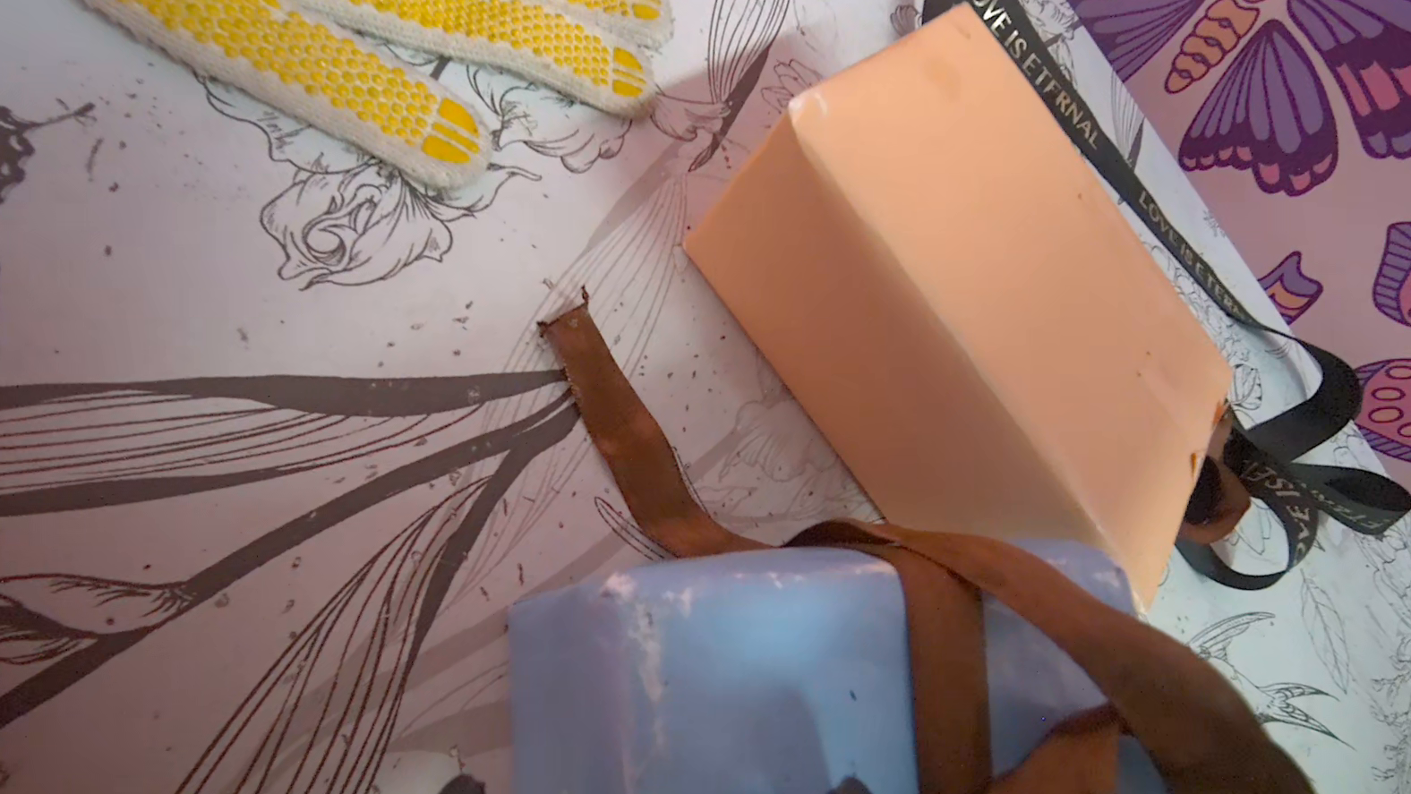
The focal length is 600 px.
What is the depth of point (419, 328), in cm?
17.1
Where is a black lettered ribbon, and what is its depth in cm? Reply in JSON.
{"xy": [1299, 490], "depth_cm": 29.3}
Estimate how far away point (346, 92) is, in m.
0.173
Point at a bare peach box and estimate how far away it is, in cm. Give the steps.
Location: (917, 248)
Opposite edges: (802, 93), (1163, 575)
Apparent size = sqrt((1163 - 802)^2 + (575 - 93)^2) = 602 px
Actual size: about 16.7 cm
Distance from the camera = focal length * actual size / apparent size = 600 * 16.7 / 602 = 16.6 cm
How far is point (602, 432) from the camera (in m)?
0.184
